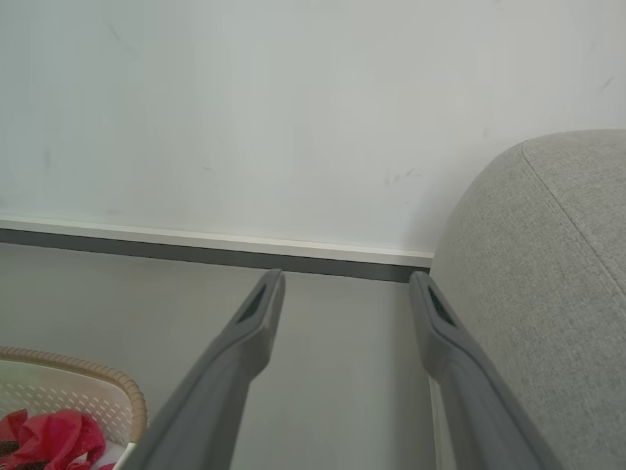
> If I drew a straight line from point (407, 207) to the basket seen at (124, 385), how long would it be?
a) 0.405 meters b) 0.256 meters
a)
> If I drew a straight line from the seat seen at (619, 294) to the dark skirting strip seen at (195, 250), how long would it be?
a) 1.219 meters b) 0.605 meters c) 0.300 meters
b)
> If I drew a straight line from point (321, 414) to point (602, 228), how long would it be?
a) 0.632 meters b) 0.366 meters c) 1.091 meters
b)
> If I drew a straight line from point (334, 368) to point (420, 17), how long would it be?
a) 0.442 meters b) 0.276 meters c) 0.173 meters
a)
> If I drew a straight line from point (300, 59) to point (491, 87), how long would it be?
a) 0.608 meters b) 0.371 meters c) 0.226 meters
c)
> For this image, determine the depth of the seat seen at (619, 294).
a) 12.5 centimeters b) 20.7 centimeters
a)
